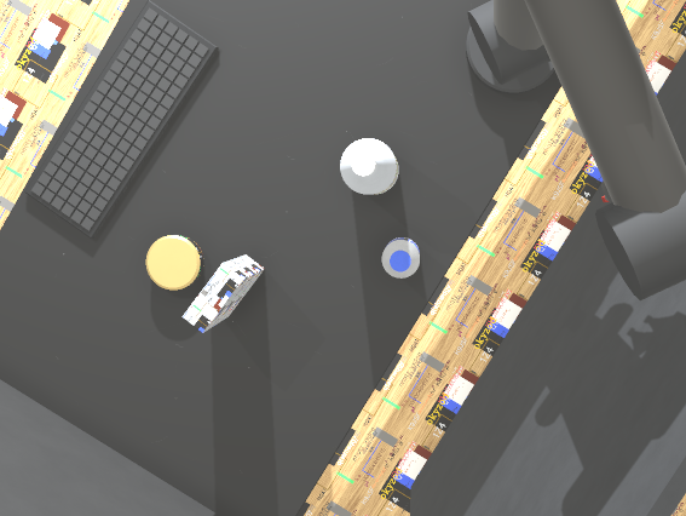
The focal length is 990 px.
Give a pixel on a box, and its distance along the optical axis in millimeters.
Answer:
(223,292), 1361 millimeters

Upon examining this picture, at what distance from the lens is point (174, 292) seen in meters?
1.560

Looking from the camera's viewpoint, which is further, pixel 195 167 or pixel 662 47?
pixel 662 47

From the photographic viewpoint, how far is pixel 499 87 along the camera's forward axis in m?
1.468

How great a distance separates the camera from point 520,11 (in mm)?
1143

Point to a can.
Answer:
(174, 262)

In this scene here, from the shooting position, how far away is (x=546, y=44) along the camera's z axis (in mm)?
1008

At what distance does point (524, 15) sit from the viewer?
115.1 centimetres

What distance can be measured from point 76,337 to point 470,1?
806mm

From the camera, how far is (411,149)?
59.73 inches

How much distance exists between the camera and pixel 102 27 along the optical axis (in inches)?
94.70

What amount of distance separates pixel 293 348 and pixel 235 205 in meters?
0.241

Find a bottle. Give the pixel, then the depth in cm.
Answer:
(369, 166), 122.4 cm

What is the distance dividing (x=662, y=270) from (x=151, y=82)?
85.6 centimetres

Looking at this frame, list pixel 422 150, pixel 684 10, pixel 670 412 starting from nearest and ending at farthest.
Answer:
1. pixel 670 412
2. pixel 422 150
3. pixel 684 10

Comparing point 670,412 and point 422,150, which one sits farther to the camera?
point 422,150

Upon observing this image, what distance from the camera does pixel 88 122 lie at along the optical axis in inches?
60.57

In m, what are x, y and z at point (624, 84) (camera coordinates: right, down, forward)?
(0.280, -0.172, 0.982)

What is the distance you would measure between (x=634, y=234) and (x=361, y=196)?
59.0cm

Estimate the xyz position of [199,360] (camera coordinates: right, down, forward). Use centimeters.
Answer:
(-22.8, 16.2, 156.4)
